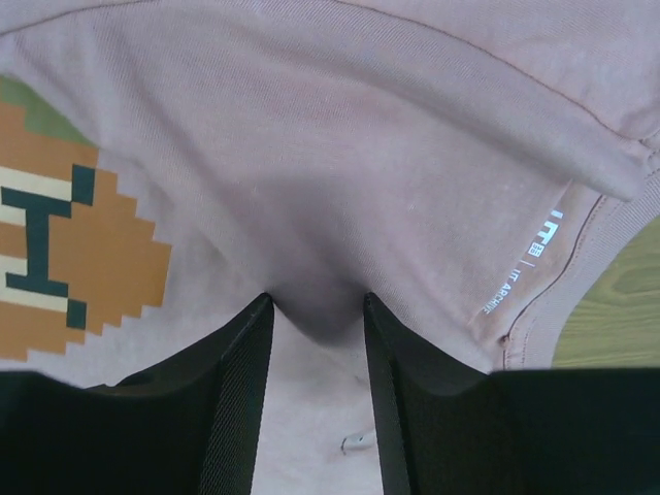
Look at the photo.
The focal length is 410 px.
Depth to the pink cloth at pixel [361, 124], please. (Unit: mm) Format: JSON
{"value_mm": 140}
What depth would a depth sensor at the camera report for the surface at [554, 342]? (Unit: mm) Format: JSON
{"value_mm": 196}
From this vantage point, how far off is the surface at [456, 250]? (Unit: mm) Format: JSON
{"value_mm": 167}
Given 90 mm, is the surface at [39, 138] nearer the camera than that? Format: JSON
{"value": false}
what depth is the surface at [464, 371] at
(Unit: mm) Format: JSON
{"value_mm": 79}
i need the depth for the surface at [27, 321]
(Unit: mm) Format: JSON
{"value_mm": 156}
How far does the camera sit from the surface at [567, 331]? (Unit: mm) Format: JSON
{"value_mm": 194}
